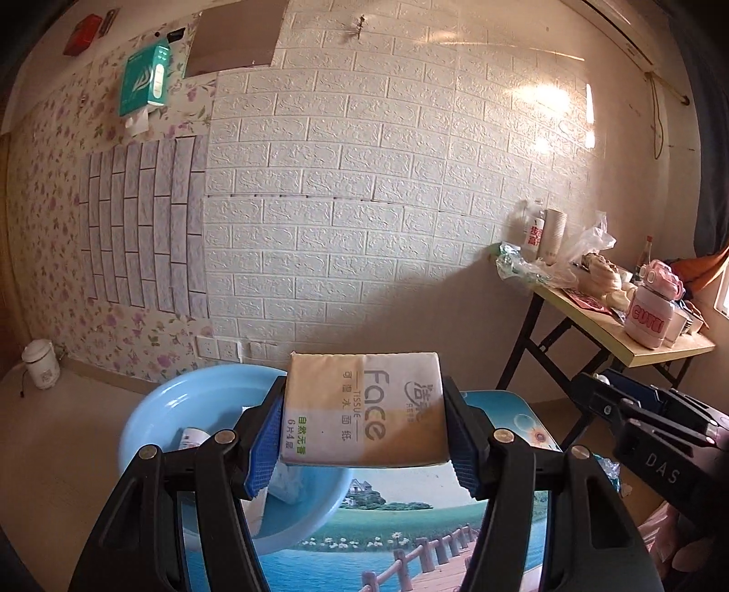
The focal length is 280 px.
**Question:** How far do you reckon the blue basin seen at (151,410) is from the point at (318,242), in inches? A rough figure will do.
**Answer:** approximately 25in

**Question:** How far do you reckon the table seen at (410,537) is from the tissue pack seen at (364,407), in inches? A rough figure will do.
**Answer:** approximately 10in

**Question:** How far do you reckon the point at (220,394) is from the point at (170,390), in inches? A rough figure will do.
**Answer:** approximately 3in

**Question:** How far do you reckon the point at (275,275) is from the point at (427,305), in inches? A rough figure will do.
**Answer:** approximately 19in

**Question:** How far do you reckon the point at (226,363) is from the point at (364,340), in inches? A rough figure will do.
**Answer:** approximately 20in

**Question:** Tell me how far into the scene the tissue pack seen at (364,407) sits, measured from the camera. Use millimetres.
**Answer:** approximately 99mm

